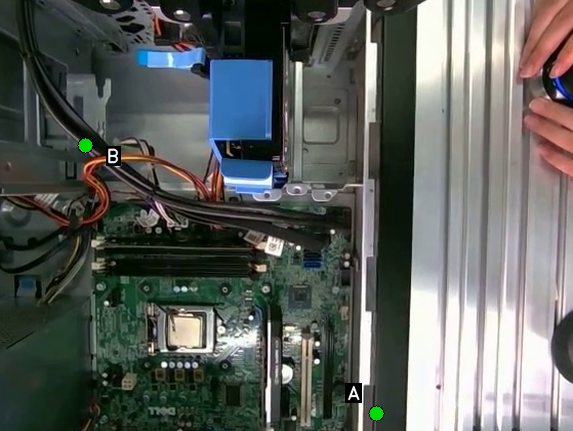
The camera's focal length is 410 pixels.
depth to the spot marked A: 0.24 m
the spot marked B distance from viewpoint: 0.29 m
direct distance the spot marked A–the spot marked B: 0.26 m
